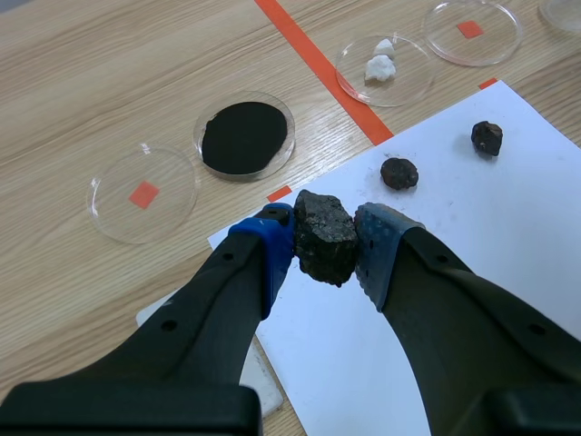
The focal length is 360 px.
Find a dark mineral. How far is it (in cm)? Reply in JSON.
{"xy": [322, 234], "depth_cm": 13.5}
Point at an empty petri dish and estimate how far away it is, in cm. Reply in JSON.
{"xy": [143, 193], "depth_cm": 30.7}
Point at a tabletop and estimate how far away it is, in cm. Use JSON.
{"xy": [92, 91], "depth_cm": 36.6}
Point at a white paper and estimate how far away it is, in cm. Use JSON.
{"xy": [472, 236], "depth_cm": 26.6}
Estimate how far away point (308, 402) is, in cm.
22.9
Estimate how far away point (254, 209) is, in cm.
29.2
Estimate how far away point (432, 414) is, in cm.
9.8
